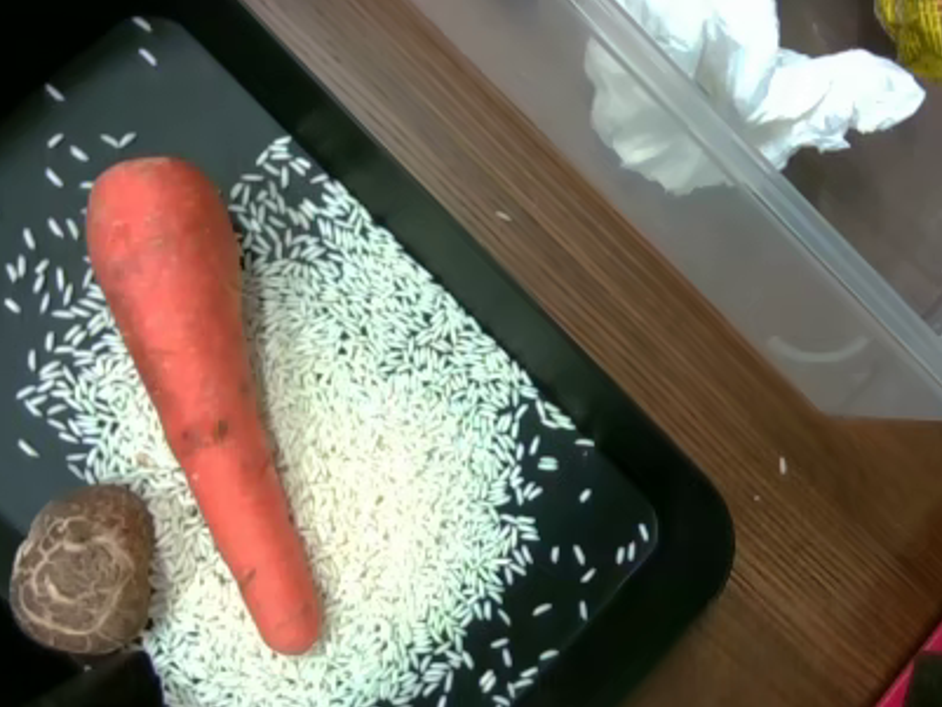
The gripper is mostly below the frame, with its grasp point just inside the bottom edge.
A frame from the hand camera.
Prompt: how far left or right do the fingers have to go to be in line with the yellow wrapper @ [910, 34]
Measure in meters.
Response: Right by 0.127 m.

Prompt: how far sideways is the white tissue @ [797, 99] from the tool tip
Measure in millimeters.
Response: Right by 81 mm.

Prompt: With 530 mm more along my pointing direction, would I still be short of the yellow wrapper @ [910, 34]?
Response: No.

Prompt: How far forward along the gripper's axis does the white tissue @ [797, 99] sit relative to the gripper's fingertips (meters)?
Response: 0.188 m.

